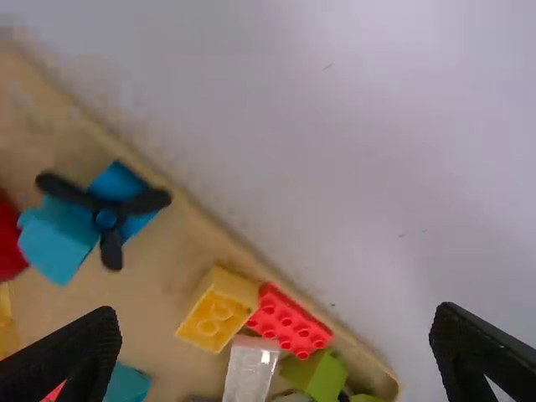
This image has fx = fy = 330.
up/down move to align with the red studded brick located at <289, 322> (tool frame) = 9.0 centimeters down
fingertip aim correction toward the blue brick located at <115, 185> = 7.7 centimeters to the left / 1.2 centimeters up
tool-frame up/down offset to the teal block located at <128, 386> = 15.3 centimeters down
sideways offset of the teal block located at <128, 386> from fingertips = 10.8 centimeters to the left
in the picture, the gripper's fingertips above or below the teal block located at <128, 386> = Above
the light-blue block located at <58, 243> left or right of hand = Left
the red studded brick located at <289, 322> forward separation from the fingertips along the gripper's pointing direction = 8.8 centimeters
